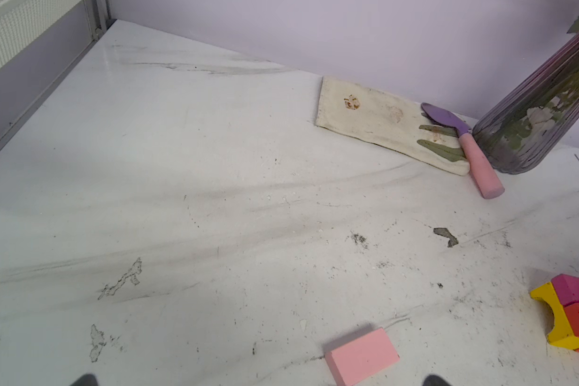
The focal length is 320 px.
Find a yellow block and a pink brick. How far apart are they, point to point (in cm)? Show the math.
Yellow block: pixel (561, 336), depth: about 32.9 cm
Pink brick: pixel (361, 358), depth: about 27.7 cm
Offset across the image: about 22.4 cm
Depth offset = 32.9 - 27.7 = 5.2 cm
Straight-line distance = sqrt(offset across the image^2 + depth offset^2) = sqrt(22.4^2 + 5.2^2) = 23.0 cm
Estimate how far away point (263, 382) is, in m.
0.27
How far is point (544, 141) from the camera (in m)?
0.45
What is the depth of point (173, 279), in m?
0.30
